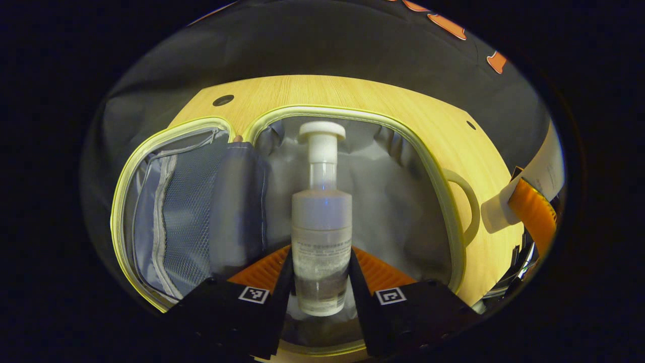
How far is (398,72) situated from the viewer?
41.1cm

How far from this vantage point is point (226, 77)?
0.34 m

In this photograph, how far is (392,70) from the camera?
411 millimetres
